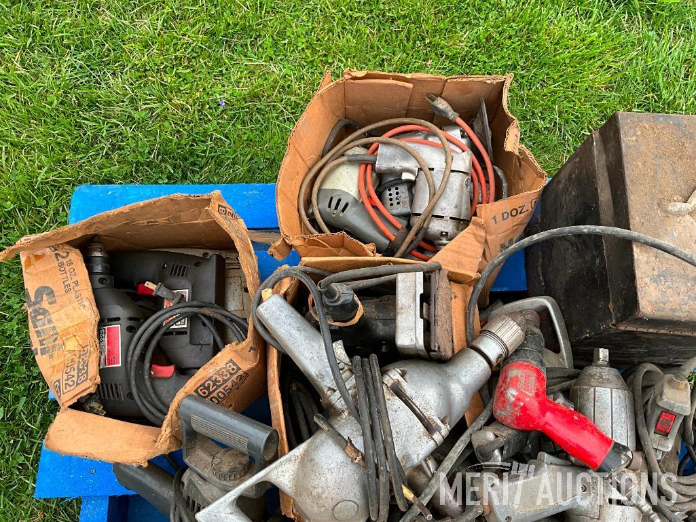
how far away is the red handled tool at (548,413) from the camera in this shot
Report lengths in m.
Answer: 0.831 metres, roughly.
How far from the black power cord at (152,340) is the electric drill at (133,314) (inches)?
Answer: They're about 2.1 inches apart.
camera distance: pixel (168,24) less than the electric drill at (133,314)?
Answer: No.
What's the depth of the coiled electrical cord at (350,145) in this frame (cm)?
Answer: Approximately 101.4 centimetres.
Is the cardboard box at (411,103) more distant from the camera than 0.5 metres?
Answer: Yes.
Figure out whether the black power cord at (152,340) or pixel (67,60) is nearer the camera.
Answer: Pretty sure it's the black power cord at (152,340).
